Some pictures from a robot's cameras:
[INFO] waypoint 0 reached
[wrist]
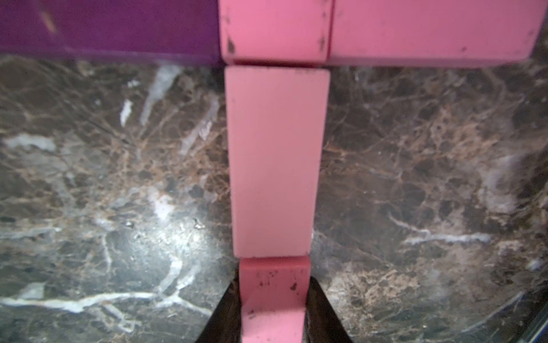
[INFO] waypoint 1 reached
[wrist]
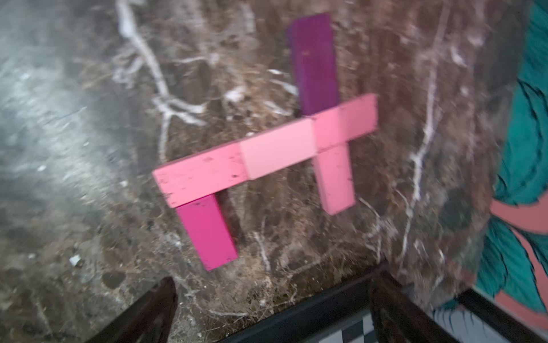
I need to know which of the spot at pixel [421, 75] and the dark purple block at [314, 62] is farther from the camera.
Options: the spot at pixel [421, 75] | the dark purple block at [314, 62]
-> the spot at pixel [421, 75]
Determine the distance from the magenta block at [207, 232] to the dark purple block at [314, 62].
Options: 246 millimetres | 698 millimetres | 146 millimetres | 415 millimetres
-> 146 millimetres
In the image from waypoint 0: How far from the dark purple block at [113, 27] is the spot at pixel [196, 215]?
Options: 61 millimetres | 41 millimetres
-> 61 millimetres
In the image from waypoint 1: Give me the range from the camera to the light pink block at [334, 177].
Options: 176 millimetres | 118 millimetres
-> 176 millimetres
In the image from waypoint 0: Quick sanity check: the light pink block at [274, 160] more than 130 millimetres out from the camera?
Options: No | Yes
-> No
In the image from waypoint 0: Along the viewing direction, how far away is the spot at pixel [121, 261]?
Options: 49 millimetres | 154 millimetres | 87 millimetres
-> 87 millimetres
